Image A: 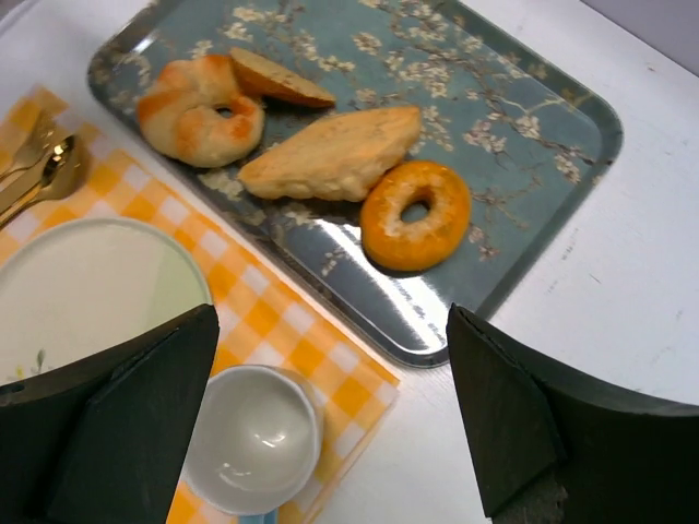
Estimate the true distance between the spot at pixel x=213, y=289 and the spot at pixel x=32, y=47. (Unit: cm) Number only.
33.0
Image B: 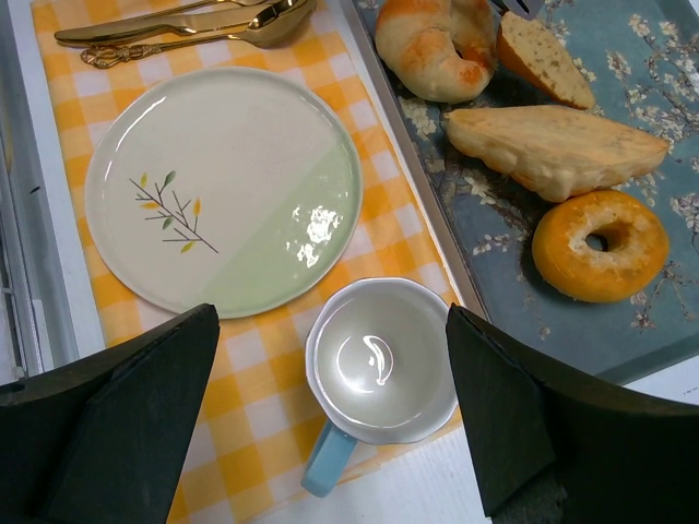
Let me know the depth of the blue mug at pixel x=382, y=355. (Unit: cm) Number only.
30.6
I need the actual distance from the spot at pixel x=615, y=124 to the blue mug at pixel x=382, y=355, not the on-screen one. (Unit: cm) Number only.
24.6
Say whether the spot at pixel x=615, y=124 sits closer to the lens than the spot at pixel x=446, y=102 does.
Yes
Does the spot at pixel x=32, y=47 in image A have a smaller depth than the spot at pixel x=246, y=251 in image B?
No
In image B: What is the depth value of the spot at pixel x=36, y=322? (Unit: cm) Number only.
31.5
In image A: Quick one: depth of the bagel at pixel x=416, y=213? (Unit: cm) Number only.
38.2
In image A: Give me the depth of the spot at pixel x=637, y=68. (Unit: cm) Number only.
41.6
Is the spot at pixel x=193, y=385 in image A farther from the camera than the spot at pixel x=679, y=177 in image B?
No
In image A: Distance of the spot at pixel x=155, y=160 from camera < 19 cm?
No
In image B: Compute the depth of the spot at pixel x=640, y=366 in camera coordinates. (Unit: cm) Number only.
32.7
